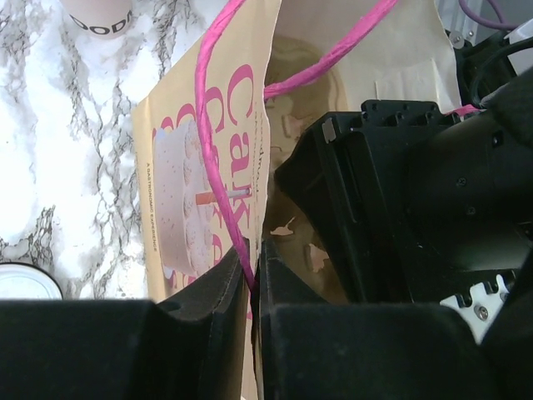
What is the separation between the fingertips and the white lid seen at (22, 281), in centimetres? 28.8 cm
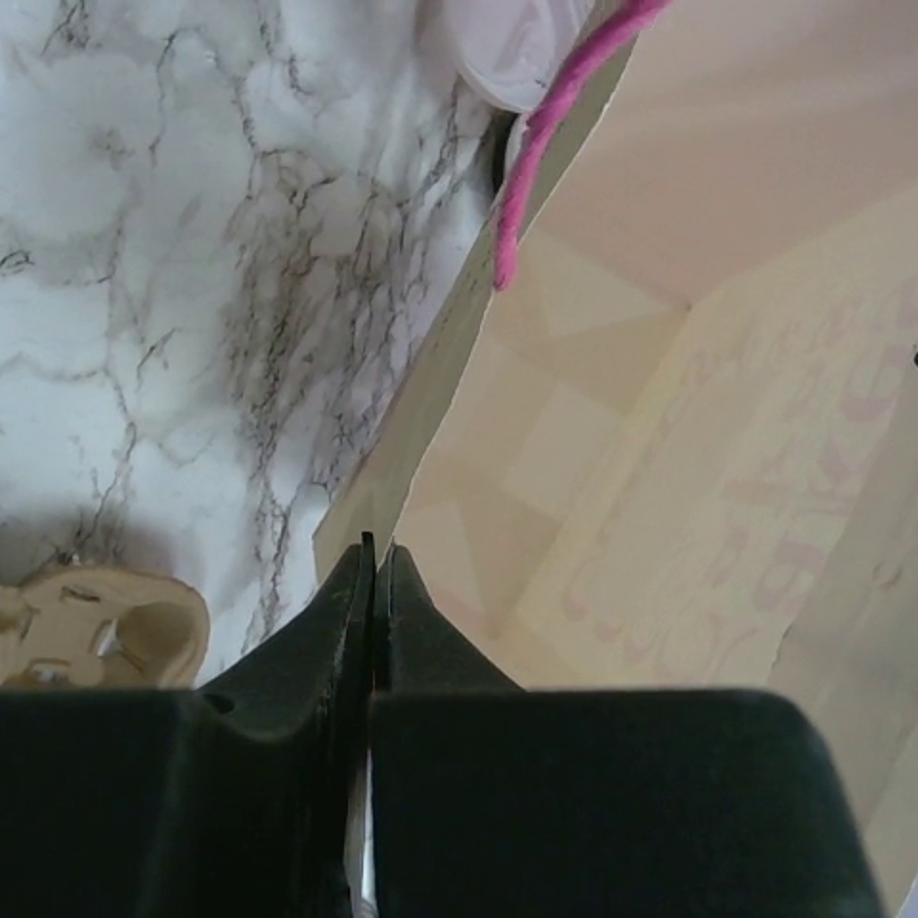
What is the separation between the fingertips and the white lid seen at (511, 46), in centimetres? 37.1 cm
